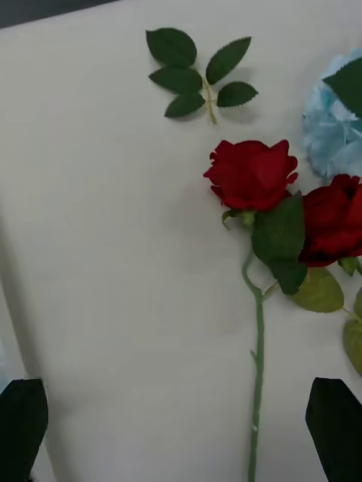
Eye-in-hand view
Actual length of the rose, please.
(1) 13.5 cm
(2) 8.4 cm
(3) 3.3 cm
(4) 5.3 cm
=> (2)
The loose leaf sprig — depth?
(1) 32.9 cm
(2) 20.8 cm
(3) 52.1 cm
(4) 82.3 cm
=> (1)
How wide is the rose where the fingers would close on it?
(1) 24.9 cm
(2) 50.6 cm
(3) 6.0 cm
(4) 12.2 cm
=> (3)
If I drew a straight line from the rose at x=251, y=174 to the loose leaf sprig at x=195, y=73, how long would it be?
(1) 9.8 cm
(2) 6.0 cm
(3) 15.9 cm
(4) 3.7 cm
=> (3)
